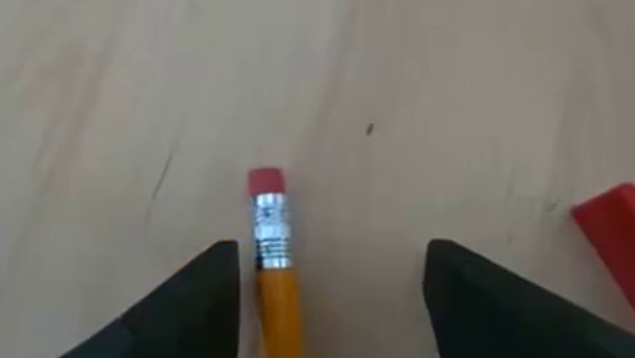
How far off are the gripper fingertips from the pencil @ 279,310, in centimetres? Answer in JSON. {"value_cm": 1.4}
